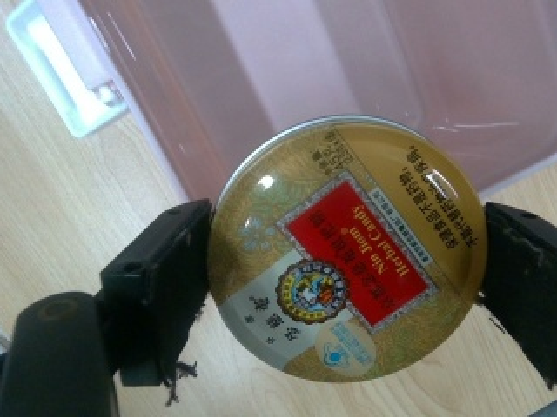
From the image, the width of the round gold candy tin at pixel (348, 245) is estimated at 0.07 m.
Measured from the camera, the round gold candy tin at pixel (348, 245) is 0.09 m away.
